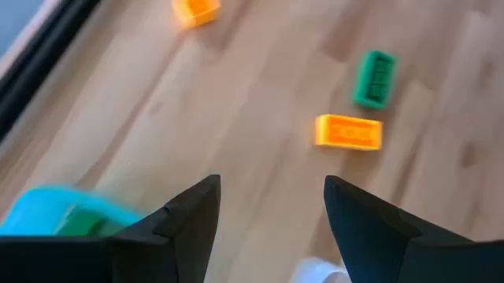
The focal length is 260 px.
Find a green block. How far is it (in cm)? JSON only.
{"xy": [375, 81], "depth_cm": 29.6}
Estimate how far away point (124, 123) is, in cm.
26.6
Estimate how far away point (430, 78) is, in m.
0.334
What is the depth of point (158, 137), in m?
0.270
